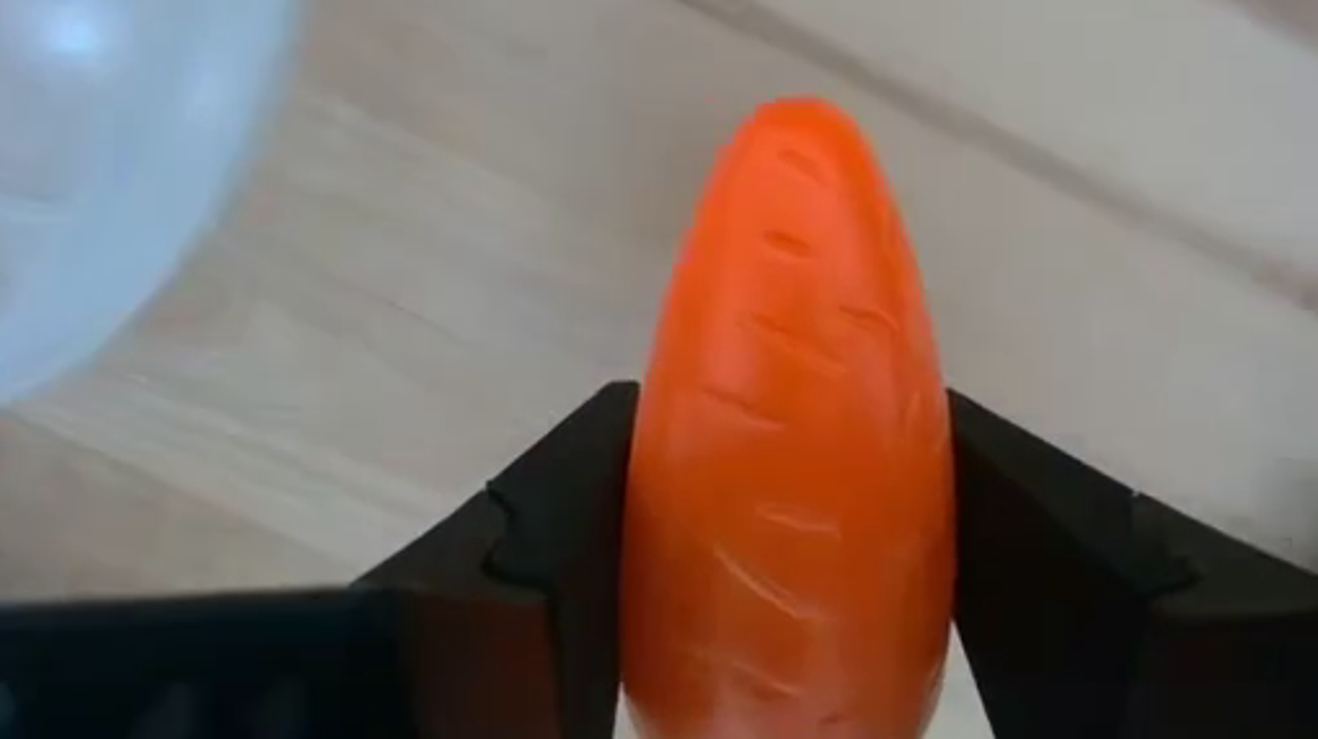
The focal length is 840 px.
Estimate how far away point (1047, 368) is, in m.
0.171
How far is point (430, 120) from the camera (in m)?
0.168
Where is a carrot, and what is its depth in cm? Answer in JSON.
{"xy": [792, 476], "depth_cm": 7.5}
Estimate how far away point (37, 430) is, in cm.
18.0
